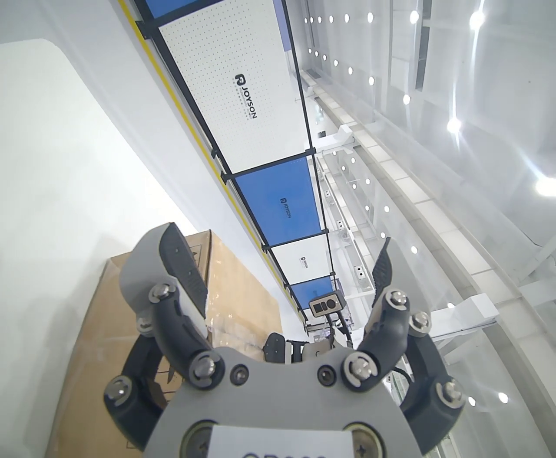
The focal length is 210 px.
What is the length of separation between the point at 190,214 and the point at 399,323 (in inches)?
71.01

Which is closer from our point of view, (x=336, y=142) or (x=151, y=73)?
(x=151, y=73)

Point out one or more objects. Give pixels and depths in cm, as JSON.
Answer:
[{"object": "box", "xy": [126, 330], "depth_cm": 20.9}]

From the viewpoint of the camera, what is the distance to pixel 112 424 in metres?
0.158

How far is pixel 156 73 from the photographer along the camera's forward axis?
1.626 m

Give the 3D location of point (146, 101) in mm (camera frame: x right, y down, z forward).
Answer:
(-995, -924, 1435)

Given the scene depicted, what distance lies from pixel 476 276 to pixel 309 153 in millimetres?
5913

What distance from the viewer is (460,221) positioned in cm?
588.3

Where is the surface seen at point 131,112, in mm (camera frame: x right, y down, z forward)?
(-982, -753, 1275)

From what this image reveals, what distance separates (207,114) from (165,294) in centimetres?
245.9

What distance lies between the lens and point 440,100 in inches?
217.17

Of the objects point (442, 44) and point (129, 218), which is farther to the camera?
point (442, 44)

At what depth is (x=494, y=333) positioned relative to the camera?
185.56 inches

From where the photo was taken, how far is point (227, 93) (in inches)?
77.26

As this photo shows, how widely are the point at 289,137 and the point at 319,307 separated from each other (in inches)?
88.94

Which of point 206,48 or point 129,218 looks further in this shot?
point 206,48

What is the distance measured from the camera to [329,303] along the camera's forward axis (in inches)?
15.90

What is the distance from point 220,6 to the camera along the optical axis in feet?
4.953
